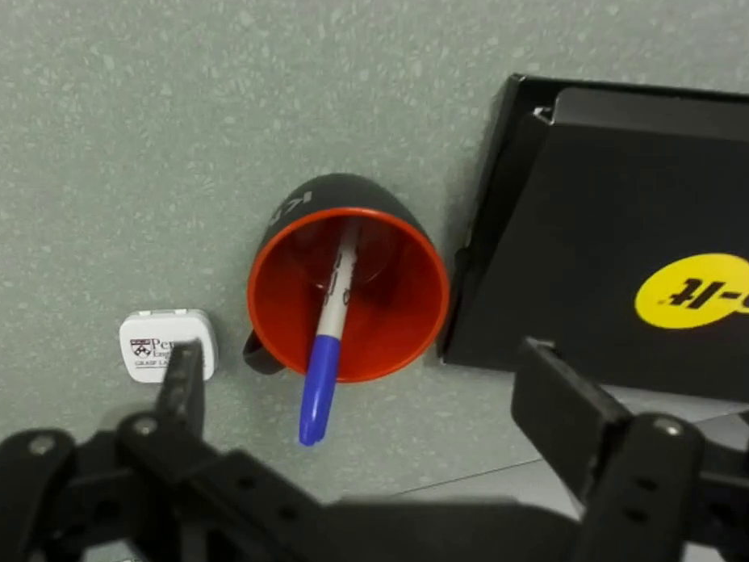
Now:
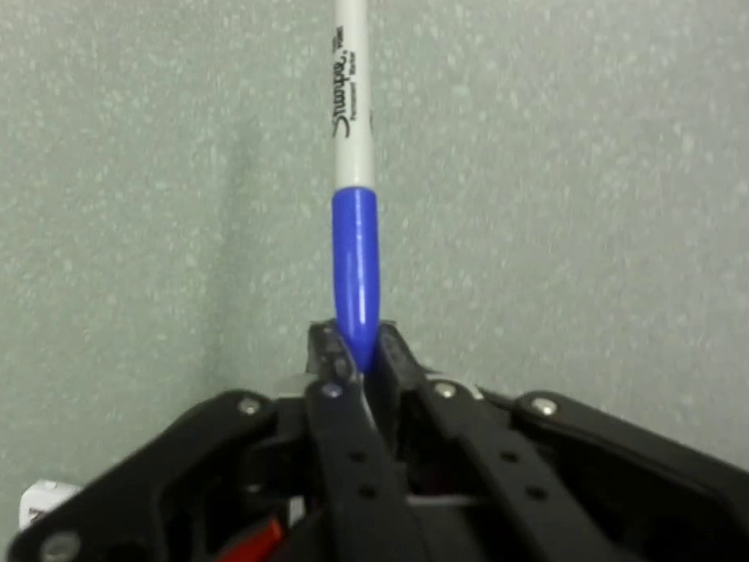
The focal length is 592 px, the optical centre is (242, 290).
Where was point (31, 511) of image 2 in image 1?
[133, 343]
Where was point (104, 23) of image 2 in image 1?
out of view
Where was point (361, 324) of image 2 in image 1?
moved
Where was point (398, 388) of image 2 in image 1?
on the gripper
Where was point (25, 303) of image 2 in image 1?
[73, 116]
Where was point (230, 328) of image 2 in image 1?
[306, 84]
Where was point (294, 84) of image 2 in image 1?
out of view
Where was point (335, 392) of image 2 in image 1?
on the gripper
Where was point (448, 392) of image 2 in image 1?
on the gripper
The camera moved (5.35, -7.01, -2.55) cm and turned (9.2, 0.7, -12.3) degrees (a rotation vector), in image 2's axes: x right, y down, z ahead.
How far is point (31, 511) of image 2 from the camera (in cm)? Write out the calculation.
Same point in image 1: (133, 343)
Lens distortion: small
Corrected for the turn = (133, 343) rotated by (-9.2, -0.7, 12.3) degrees = (103, 414)
Parallax in y = 414 − 511 = -97 px
Pixels from centre = 414 − 290 = 124 px
Depth = (focal length × move down − pixels from centre × move ahead) ÷ parallax = (592 × (-7.01) − 124 × (-2.55)) ÷ (-97) = (-4149.92 − (-316.2)) ÷ (-97) = -3833.72 ÷ (-97) = 39.5 cm
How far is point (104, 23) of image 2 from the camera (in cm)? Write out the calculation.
Same point in image 1: out of view, so can't triangulate
Depth by eye ≈ 31.1 cm
